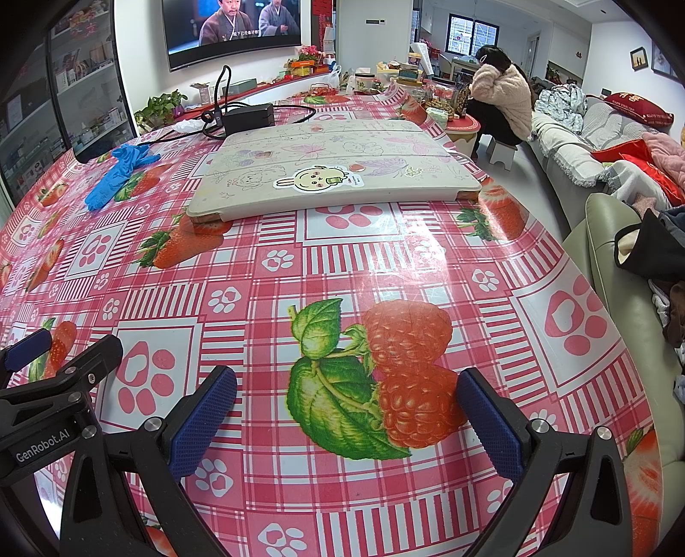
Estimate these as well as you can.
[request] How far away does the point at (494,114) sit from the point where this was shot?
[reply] 45.7 in from the camera.
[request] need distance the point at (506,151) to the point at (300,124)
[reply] 69.5 in or so.
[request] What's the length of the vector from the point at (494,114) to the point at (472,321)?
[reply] I'd say 68.5 in.
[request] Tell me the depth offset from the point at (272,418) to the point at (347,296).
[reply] The point at (347,296) sits 1.5 in further back.
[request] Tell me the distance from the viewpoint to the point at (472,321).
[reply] The camera is 5.1 in from the point at (472,321).
